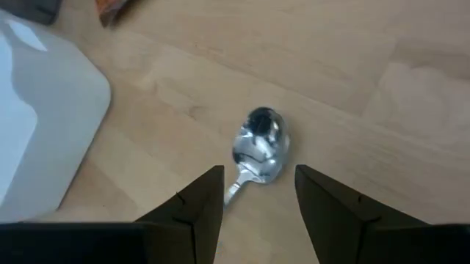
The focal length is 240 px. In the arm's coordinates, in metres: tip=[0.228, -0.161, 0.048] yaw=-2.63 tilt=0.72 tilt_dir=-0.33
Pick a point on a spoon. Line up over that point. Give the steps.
Spoon: at (256, 149)
Going straight down, the gripper lands at: (285, 173)
Error right in the image ≈ -0.014 m
Error up in the image ≈ 0.015 m
Image right, in the arm's axes = (cos(yaw), sin(yaw)) = (cos(-2.63), sin(-2.63)) = (-0.872, -0.490)
Image up, in the arm's axes = (-sin(yaw), cos(yaw)) = (0.490, -0.872)
Move = error right × image right + error up × image up = -0.014 × (-0.872, -0.490) + 0.015 × (0.490, -0.872) = (0.020, -0.006) m
Target = tip + move = (0.228, -0.161) + (0.020, -0.006) = (0.248, -0.167) m
Distance to move = √(0.020² + (-0.006)²) = 0.021 m
Lined up before moving (within 0.02 m)? 0.021 ≥ 0.02, so no
